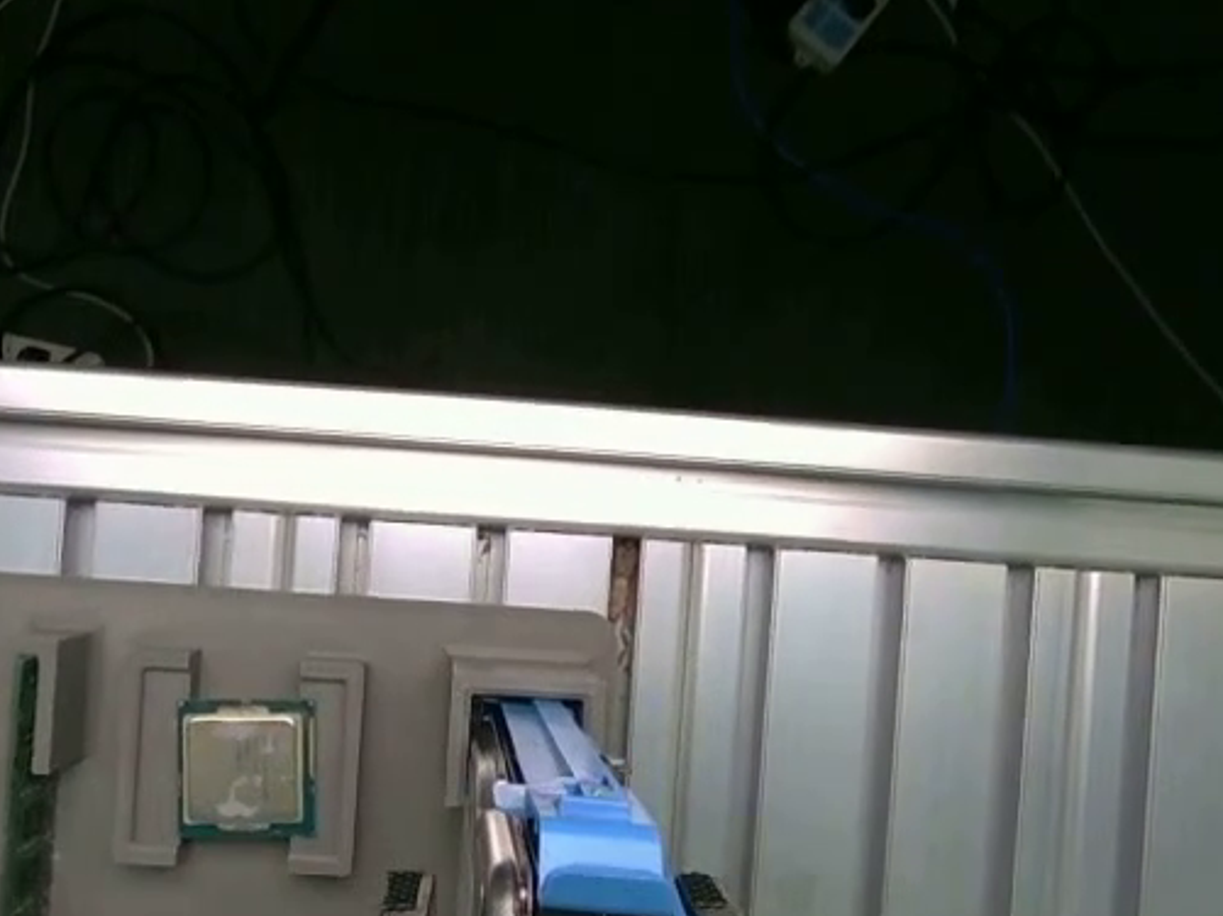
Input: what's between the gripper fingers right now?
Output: a part with a blue piece and shiny metal side
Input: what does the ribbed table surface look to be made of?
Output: metal, likely aluminium
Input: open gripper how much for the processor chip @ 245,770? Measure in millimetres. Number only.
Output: 37
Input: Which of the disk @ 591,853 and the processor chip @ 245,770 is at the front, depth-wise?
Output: disk
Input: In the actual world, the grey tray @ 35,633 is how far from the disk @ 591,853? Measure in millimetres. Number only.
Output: 181
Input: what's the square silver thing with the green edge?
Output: a computer processor
